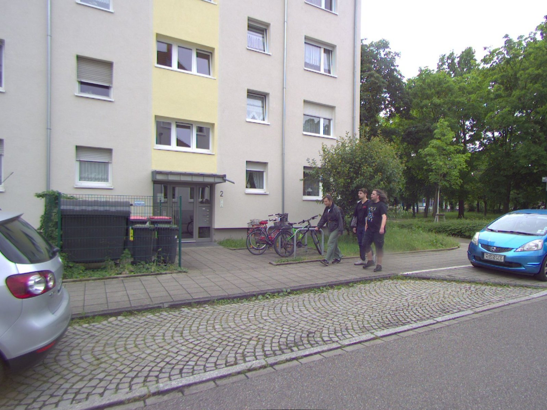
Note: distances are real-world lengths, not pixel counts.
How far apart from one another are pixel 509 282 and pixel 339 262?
3.68 m

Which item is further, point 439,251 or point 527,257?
point 439,251

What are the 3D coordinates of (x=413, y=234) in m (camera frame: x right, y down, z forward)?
(5.02, 1.01, 11.80)

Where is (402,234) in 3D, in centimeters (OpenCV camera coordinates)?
(440, 96, 1124)

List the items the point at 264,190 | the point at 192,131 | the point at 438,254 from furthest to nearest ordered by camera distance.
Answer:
the point at 264,190 > the point at 192,131 > the point at 438,254

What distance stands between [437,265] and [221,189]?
8.02 m

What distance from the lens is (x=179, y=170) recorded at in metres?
12.3

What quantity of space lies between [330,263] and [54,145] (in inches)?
349

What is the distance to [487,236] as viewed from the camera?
7.73 meters

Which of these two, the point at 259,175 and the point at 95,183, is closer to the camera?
the point at 95,183

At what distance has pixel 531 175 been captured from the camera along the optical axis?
2667 centimetres

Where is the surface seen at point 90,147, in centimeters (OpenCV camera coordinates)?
(-586, -178, 1118)

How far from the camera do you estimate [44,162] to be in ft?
33.9

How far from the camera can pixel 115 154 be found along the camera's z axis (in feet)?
37.1

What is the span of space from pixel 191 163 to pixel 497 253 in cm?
985

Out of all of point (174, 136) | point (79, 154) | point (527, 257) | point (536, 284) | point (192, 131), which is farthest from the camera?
point (174, 136)

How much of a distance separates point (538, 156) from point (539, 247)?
1939cm

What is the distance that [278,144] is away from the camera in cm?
1407

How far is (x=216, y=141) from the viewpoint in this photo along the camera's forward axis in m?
12.9

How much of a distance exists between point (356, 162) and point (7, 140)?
34.4ft

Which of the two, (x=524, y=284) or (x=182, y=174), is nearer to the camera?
(x=524, y=284)

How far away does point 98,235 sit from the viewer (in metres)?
6.88

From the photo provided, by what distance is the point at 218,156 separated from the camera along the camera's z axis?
42.3 ft
